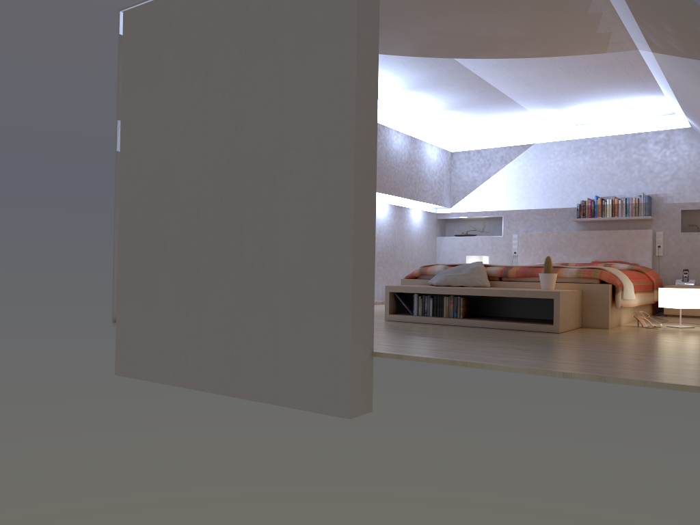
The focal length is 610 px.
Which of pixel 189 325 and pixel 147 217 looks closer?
pixel 189 325

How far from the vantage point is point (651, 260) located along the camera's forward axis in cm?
734

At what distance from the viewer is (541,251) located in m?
8.08

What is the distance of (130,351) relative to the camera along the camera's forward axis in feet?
13.6

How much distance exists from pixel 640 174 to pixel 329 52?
18.6 feet

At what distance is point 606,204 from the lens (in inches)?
297

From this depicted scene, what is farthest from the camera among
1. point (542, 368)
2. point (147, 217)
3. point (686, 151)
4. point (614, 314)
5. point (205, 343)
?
point (686, 151)

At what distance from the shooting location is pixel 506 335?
4237mm

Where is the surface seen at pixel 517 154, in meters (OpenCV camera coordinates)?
(2.33, -1.50, 8.40)

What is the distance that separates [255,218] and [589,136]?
19.2ft

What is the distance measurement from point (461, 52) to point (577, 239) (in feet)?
11.5

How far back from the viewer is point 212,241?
3.71 meters

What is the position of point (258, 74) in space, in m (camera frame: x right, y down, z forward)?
(-0.53, -1.09, 3.52)

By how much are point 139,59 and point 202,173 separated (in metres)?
1.06

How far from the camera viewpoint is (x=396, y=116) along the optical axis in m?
7.62

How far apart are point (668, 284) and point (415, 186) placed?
3310 millimetres

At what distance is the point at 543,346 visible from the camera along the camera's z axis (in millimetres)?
3644

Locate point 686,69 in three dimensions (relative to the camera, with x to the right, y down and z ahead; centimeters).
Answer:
(240, -137, 431)

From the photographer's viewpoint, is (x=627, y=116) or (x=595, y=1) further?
(x=627, y=116)

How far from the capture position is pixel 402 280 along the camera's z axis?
592 cm

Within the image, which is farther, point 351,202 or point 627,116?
point 627,116

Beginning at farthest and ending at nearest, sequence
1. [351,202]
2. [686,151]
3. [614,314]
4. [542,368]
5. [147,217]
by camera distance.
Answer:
[686,151] → [614,314] → [147,217] → [351,202] → [542,368]

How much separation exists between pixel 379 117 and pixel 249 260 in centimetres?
425
